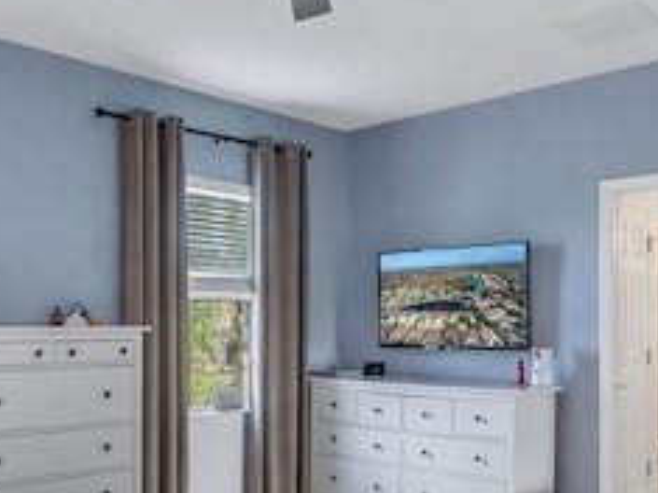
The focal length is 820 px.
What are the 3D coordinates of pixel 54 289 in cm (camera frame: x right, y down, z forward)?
(-146, 24, 428)

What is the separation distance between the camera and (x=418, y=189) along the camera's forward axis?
581cm

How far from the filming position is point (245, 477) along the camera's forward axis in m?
5.24

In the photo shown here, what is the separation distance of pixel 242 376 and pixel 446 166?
195cm

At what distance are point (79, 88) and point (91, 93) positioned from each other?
0.24 ft

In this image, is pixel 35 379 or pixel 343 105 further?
pixel 343 105

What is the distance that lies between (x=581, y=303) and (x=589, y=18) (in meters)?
1.66

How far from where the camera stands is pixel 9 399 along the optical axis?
3507mm

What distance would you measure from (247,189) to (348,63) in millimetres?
1163

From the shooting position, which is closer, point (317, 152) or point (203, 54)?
point (203, 54)

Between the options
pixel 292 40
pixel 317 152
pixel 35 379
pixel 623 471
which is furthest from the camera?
pixel 317 152

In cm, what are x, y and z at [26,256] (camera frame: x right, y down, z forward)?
(-157, 6, 418)

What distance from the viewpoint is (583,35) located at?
4.35 meters

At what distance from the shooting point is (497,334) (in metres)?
5.22

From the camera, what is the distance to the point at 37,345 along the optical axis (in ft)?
12.0

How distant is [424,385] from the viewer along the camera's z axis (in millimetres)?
5022

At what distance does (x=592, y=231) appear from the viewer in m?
4.98

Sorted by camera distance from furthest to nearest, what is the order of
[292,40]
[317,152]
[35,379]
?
[317,152] > [292,40] > [35,379]

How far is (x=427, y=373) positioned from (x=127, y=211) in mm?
2316

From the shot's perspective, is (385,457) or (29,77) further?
(385,457)

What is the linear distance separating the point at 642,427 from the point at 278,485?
7.93 feet

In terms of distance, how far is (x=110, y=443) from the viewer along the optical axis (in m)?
3.86

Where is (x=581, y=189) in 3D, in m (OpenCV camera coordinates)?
(1.46, -0.30, 5.04)
